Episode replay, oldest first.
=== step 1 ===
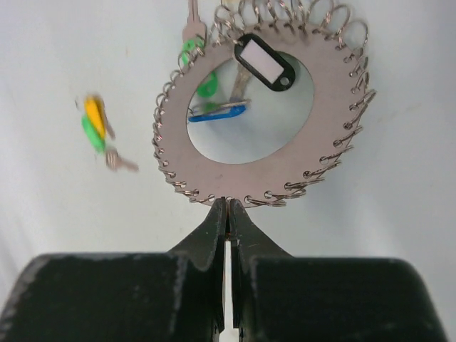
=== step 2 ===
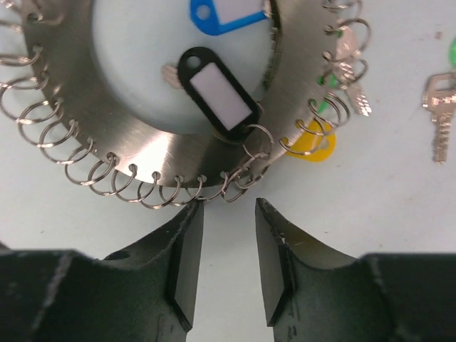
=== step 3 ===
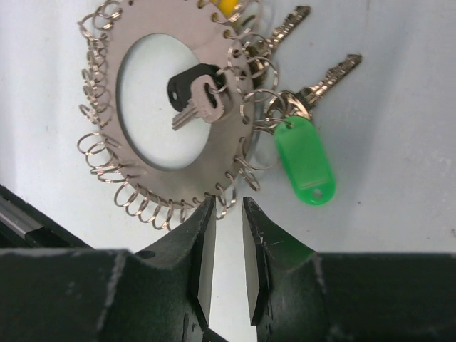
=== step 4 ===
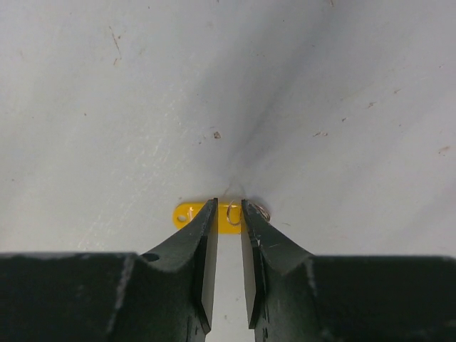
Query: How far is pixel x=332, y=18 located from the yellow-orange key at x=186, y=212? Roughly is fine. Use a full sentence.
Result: As the crow flies, pixel x=332, y=18 to the yellow-orange key at x=186, y=212 is 13 cm.
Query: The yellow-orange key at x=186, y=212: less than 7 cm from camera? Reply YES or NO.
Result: NO
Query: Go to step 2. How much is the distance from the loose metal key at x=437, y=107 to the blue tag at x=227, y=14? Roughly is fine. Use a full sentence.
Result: The distance separating the loose metal key at x=437, y=107 and the blue tag at x=227, y=14 is roughly 13 cm.
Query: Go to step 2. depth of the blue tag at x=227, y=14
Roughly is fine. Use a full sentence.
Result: The depth of the blue tag at x=227, y=14 is 13 cm.
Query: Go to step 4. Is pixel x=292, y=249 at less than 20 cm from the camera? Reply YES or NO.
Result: YES
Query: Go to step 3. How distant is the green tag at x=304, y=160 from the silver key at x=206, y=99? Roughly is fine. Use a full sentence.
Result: distance from the silver key at x=206, y=99 to the green tag at x=304, y=160 is roughly 6 cm
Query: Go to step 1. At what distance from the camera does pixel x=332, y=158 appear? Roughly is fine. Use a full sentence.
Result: Seen from the camera, pixel x=332, y=158 lies at a depth of 16 cm.
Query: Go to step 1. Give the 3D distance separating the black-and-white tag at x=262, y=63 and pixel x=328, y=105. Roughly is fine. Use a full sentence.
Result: The straight-line distance between the black-and-white tag at x=262, y=63 and pixel x=328, y=105 is 6 cm.
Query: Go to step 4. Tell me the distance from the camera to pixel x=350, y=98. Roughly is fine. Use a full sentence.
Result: Seen from the camera, pixel x=350, y=98 lies at a depth of 15 cm.
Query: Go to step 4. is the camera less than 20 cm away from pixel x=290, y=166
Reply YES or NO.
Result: YES
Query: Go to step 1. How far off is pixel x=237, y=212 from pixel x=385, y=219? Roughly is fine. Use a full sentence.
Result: The straight-line distance between pixel x=385, y=219 and pixel x=237, y=212 is 13 cm.
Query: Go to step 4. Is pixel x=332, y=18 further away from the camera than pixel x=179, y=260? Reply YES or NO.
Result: YES
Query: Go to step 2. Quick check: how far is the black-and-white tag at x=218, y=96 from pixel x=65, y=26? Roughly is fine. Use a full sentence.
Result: Pixel x=65, y=26 lies at a distance from the black-and-white tag at x=218, y=96 of about 7 cm.
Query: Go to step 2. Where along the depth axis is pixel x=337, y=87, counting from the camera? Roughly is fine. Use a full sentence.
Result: The range from the camera to pixel x=337, y=87 is 15 cm.
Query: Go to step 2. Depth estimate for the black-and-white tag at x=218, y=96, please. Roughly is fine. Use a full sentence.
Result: Looking through the camera, the black-and-white tag at x=218, y=96 is about 13 cm away.
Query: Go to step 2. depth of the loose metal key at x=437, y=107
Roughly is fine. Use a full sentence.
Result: Looking through the camera, the loose metal key at x=437, y=107 is about 16 cm away.
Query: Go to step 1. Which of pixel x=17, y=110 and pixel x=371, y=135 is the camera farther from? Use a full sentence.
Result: Between pixel x=371, y=135 and pixel x=17, y=110, the one that lies farther from the camera is pixel x=17, y=110.
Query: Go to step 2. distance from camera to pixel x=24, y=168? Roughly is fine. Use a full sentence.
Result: The scene depth at pixel x=24, y=168 is 14 cm.
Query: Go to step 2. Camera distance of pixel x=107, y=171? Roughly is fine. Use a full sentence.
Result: Measured from the camera, pixel x=107, y=171 is 14 cm away.
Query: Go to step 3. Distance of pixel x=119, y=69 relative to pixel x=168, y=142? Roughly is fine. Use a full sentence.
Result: The 3D distance between pixel x=168, y=142 and pixel x=119, y=69 comes to 7 cm.
